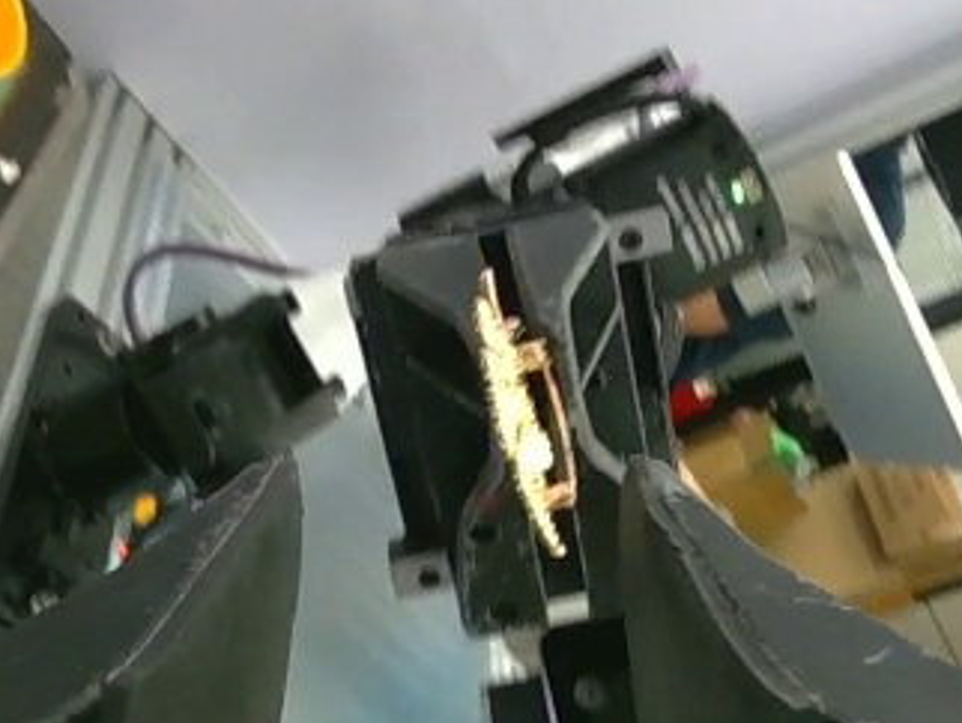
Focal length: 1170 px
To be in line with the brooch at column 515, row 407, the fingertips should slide 0.4 inches to the right.
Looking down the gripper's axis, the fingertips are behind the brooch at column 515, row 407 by 1.5 inches.
